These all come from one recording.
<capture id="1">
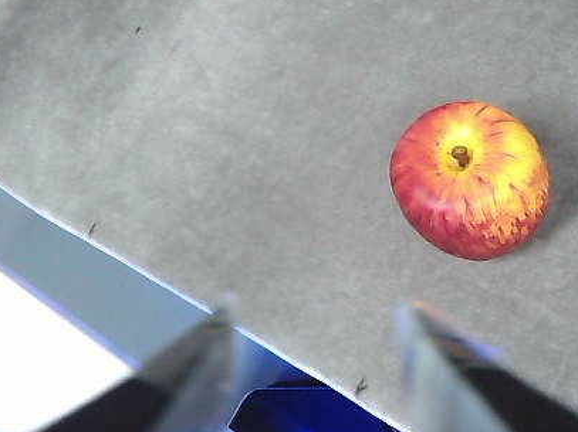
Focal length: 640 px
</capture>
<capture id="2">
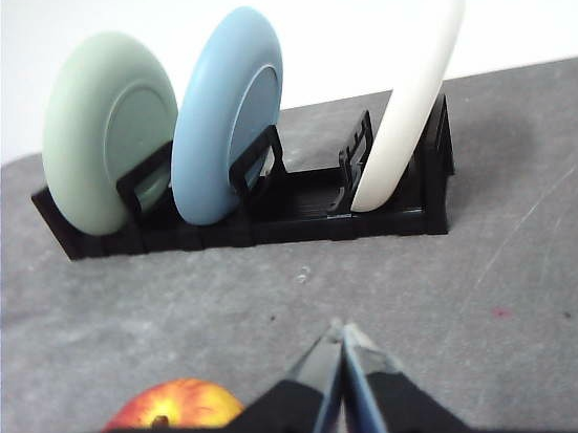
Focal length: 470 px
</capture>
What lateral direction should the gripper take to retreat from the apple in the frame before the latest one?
Left
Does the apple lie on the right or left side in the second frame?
Left
